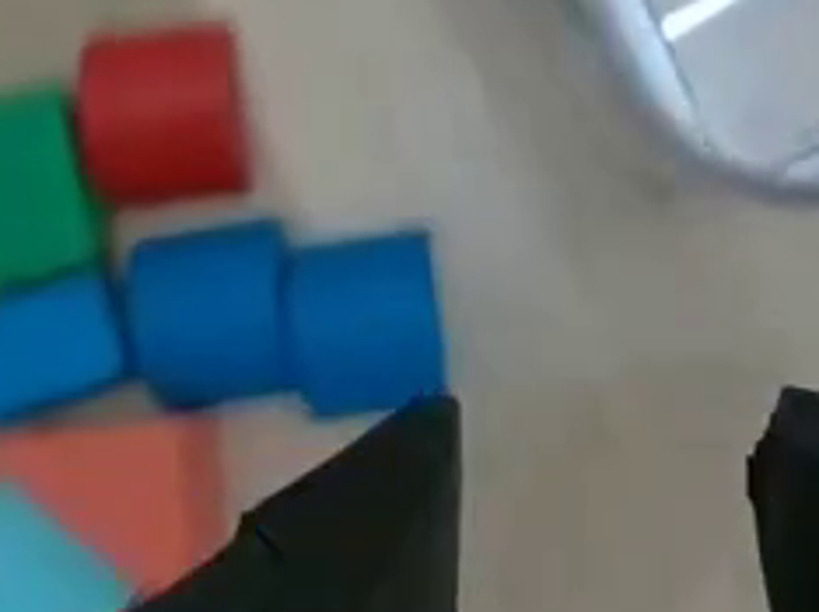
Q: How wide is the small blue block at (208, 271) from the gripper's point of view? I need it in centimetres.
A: The small blue block at (208, 271) is approximately 3.1 cm in width.
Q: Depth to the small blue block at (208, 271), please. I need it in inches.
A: The range from the camera to the small blue block at (208, 271) is 9.0 in.
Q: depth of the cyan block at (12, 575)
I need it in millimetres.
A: From the lens, the cyan block at (12, 575) is about 226 mm away.
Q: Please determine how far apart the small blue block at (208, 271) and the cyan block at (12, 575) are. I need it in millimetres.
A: As the crow flies, the small blue block at (208, 271) to the cyan block at (12, 575) is 72 mm.
